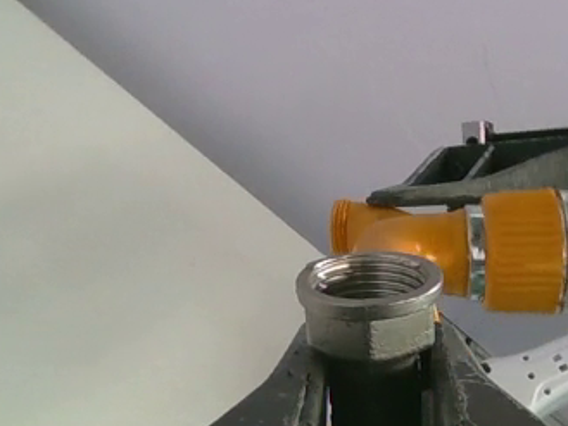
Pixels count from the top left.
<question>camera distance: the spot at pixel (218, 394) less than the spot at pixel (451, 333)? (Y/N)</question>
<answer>N</answer>
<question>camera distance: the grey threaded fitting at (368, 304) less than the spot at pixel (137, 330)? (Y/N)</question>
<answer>Y</answer>
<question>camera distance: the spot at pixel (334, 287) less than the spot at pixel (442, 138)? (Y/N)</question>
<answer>Y</answer>
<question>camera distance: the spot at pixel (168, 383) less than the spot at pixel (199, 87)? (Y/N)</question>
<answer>Y</answer>
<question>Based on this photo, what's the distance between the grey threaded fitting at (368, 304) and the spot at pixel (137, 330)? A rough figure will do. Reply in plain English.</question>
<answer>The actual distance between the grey threaded fitting at (368, 304) and the spot at pixel (137, 330) is close to 515mm.</answer>
